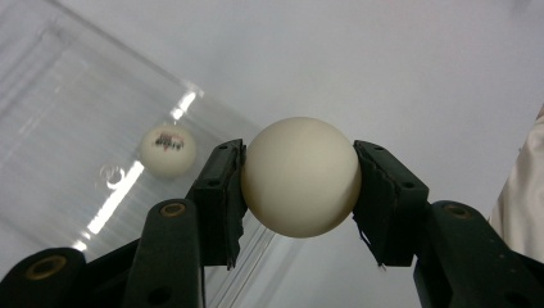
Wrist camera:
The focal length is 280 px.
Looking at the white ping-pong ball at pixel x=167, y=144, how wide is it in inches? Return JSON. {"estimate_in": 1.5}
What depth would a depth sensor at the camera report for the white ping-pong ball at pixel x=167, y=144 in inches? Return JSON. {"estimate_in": 7.4}
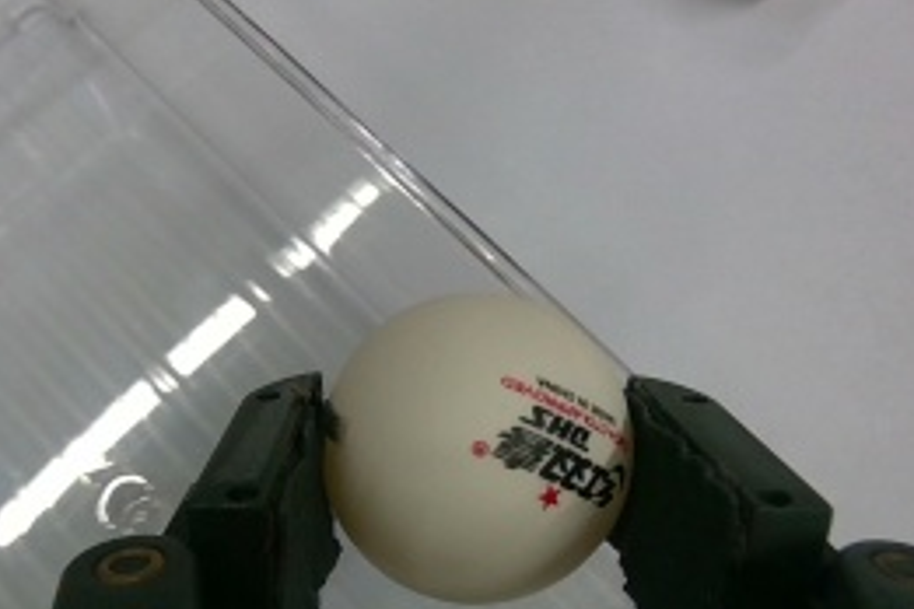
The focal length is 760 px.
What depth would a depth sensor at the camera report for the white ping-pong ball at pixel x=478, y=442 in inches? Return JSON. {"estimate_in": 3.4}
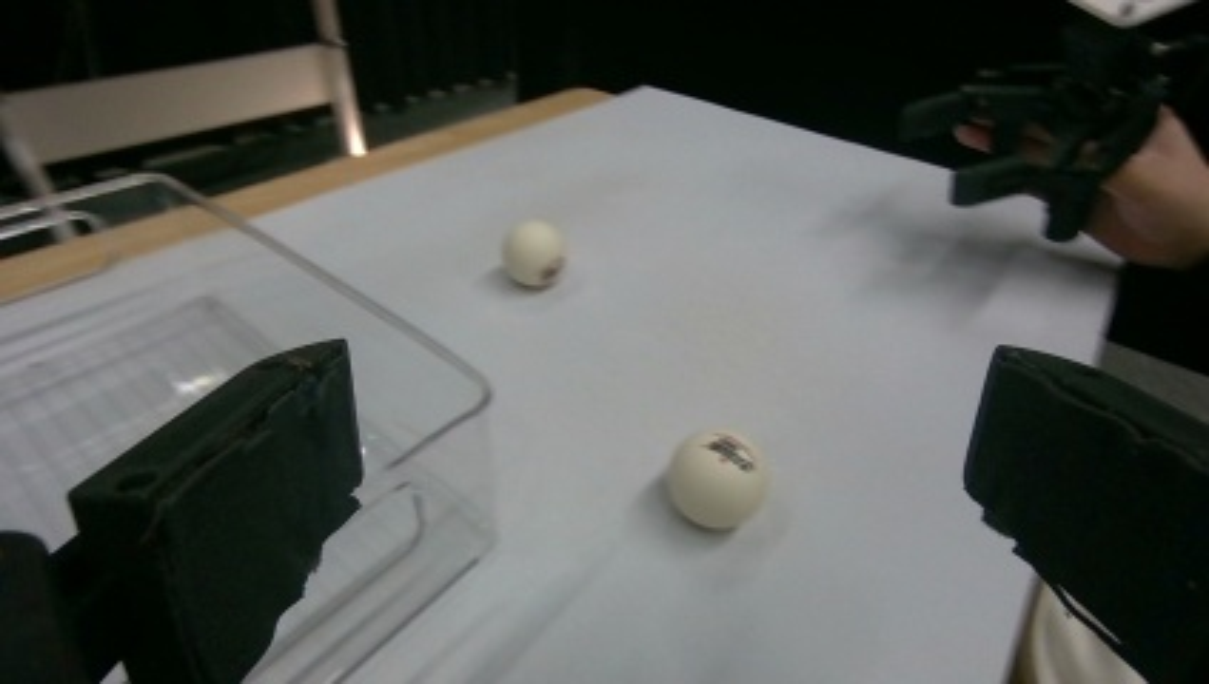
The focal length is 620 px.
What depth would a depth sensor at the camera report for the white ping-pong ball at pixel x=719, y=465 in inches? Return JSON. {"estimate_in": 9.3}
